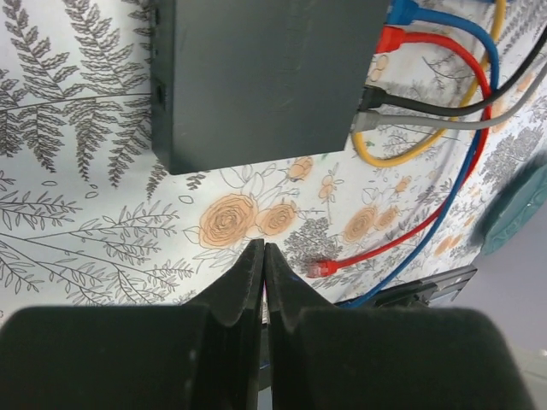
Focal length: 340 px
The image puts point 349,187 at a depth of 26.0 cm.
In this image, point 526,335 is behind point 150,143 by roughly 49.6 cm.
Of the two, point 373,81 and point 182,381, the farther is point 373,81.
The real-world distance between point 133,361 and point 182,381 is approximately 0.5 cm.
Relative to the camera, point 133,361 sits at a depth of 3.0 cm.
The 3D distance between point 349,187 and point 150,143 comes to 16.1 cm.
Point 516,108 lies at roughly 30.2 cm from the camera.
